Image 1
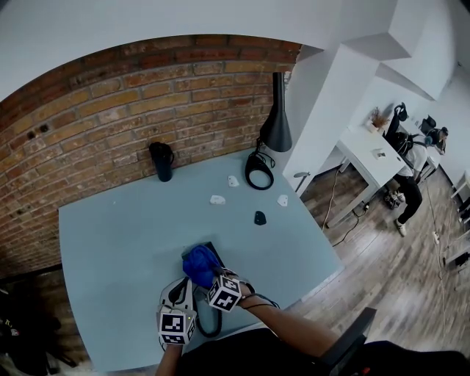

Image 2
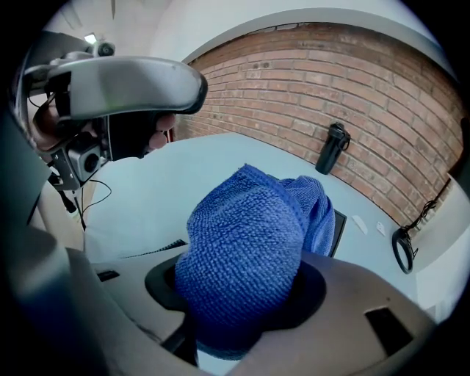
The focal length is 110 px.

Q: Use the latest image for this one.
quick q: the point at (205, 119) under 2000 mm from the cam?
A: Yes
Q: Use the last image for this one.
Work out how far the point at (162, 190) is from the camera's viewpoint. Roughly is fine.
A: 248 mm
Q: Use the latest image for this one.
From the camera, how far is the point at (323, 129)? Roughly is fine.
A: 378 mm
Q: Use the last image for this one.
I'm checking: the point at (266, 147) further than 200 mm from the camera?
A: Yes
